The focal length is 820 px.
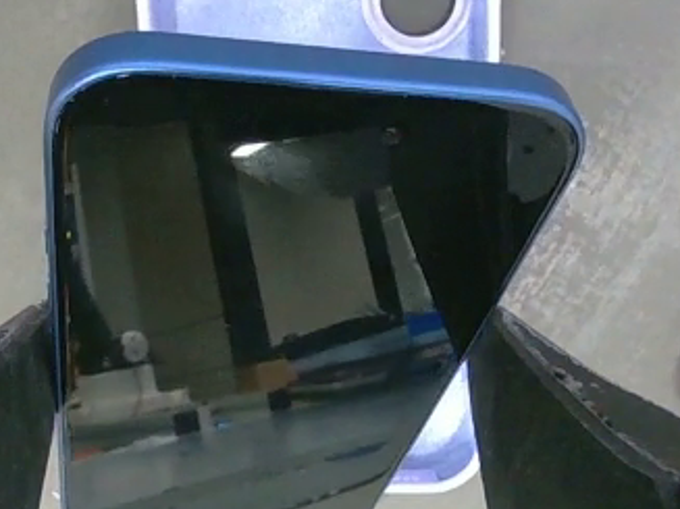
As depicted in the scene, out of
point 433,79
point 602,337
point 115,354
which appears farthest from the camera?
point 602,337

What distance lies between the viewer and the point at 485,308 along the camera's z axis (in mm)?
131

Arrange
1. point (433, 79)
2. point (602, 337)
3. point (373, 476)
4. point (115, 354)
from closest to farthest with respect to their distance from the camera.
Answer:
1. point (433, 79)
2. point (115, 354)
3. point (373, 476)
4. point (602, 337)

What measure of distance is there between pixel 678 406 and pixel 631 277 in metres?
0.04

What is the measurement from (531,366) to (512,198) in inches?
0.92

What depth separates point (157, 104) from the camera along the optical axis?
93mm

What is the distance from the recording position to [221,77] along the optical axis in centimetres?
9.1

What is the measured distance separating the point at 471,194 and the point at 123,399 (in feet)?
0.22

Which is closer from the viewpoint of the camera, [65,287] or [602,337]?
[65,287]

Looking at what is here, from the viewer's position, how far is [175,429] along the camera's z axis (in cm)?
14.7

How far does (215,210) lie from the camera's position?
108 millimetres

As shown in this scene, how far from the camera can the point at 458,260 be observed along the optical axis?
122mm

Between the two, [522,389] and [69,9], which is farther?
[69,9]

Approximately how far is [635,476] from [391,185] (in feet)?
0.15

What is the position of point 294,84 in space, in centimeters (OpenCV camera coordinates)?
(-0.5, -2.0, 9.4)

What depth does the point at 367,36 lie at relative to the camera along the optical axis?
0.18 meters

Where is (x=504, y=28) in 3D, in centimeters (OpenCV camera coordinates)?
(3.6, -5.0, 18.1)

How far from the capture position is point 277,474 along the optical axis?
0.17 m

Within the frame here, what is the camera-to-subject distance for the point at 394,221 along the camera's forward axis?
11.4 cm

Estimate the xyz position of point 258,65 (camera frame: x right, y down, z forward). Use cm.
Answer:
(-0.9, -2.2, 9.3)

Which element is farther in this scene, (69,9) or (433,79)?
(69,9)
